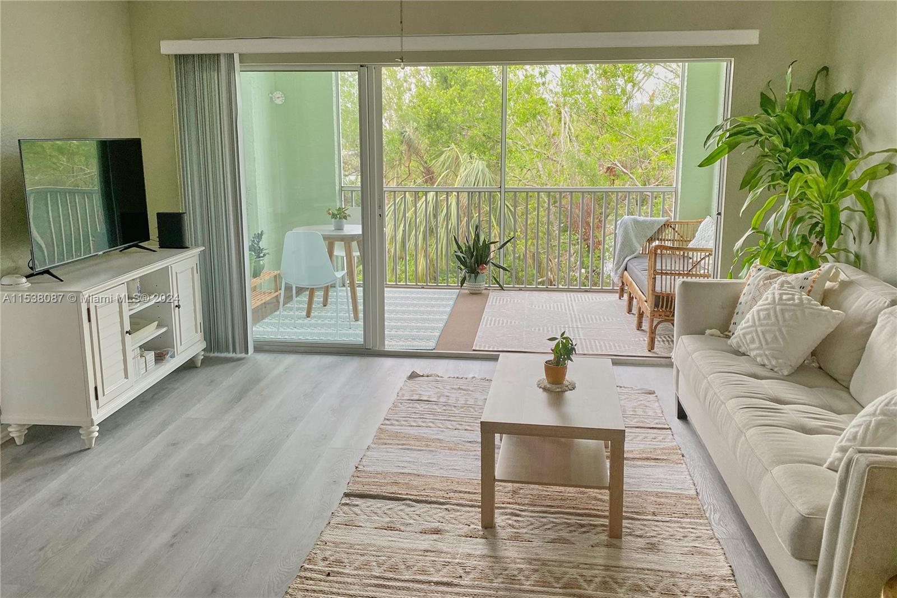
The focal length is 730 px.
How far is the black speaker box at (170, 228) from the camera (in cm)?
439.1
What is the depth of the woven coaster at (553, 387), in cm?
282.2
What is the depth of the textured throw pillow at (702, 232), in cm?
556.2
